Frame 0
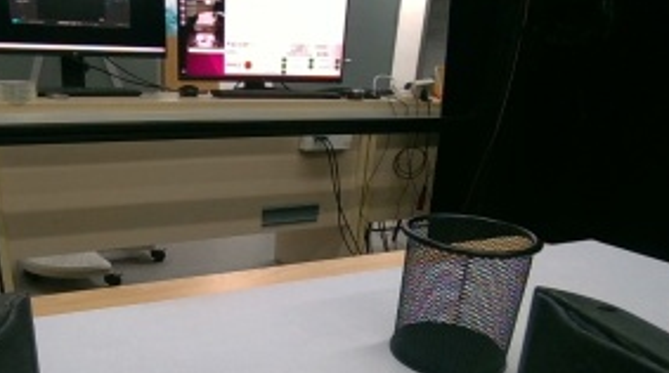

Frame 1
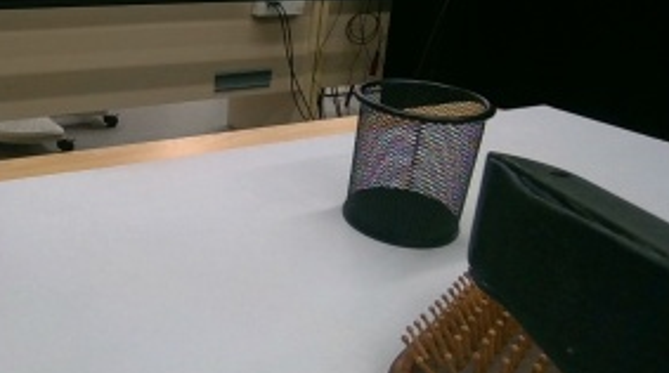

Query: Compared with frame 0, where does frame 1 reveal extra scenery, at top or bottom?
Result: Bottom.
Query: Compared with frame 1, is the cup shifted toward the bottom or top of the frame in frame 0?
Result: Bottom.
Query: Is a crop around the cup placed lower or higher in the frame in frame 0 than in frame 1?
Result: Lower.
